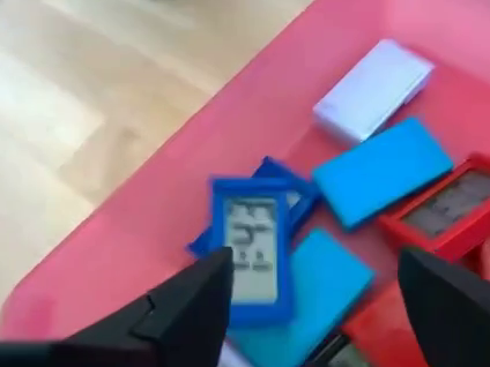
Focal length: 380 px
(1) If the image were rotated by four quarter turns, would the blue block at 398,160 sit on the right or left?
Solution: Right.
(2) Would the horizontal pixel coordinate of the centre be larger than that of the blue block at 398,160?
Solution: No.
